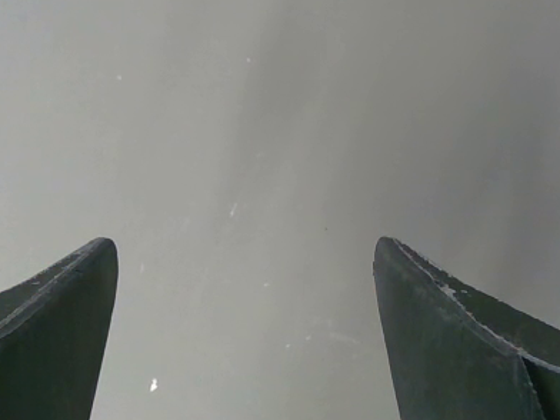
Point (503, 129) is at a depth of 21.2 cm.
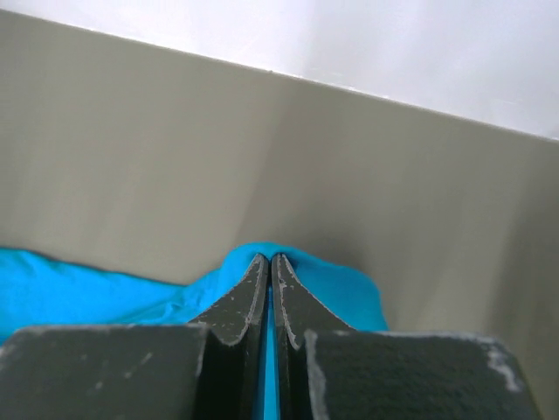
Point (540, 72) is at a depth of 21.3 cm.
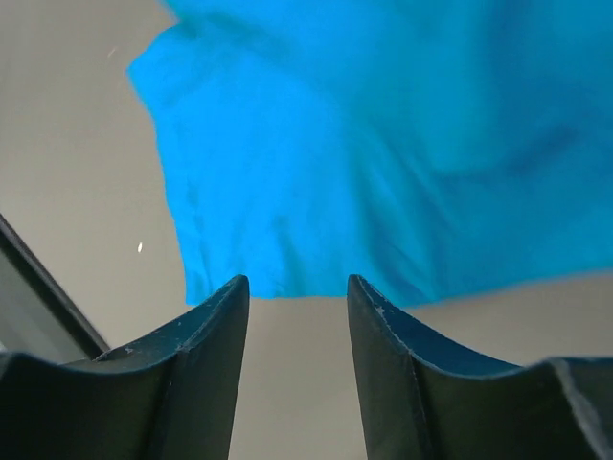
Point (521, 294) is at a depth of 18.7 cm.
